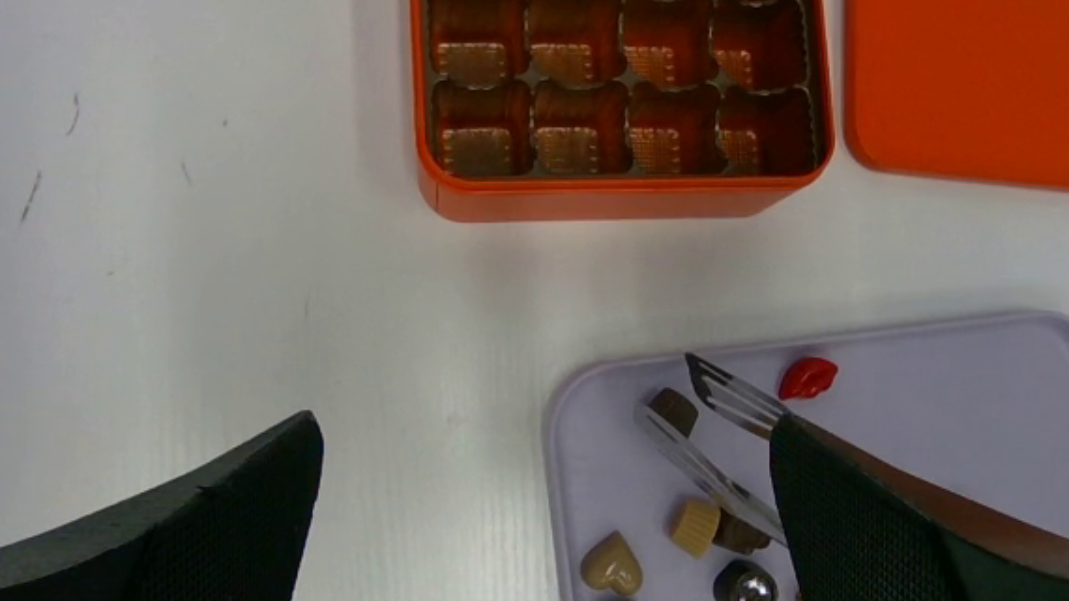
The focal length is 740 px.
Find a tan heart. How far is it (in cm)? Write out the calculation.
Pixel: (611, 566)
Edges: (597, 547), (625, 593)
Apparent size = √((625 - 597)² + (593 - 547)²) = 54 px
Real size ≈ 2.5 cm
Depth = focal length · real size / apparent size = 740 · 2.5 / 54 = 34.3 cm
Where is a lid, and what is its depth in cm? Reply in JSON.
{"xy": [998, 10], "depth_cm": 41.1}
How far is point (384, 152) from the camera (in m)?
0.348
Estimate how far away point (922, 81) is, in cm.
39.8
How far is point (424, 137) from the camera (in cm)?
29.3
